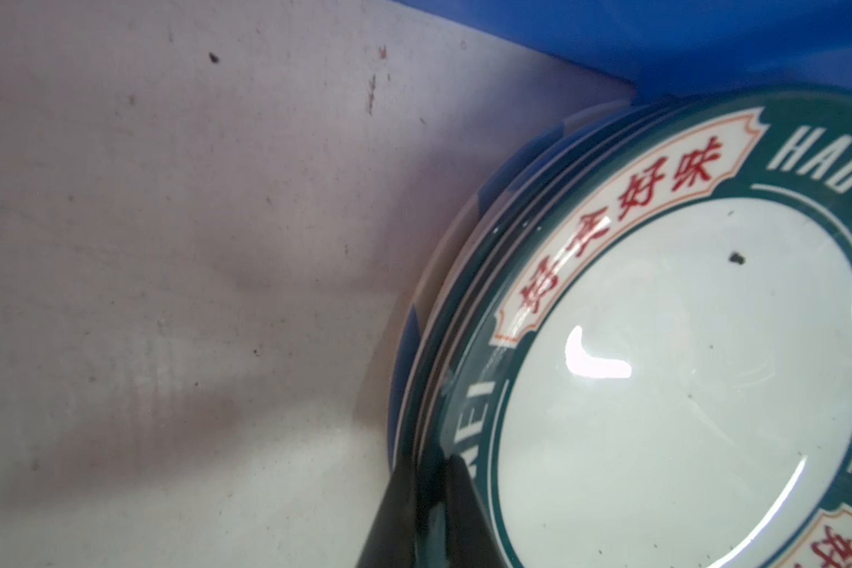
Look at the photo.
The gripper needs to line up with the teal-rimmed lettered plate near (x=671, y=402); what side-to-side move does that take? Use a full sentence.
The lateral shift required before the jaws line up with the teal-rimmed lettered plate near (x=671, y=402) is 8.5 cm right.

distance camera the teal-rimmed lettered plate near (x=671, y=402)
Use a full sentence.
The camera sees the teal-rimmed lettered plate near (x=671, y=402) at a depth of 12.9 cm.

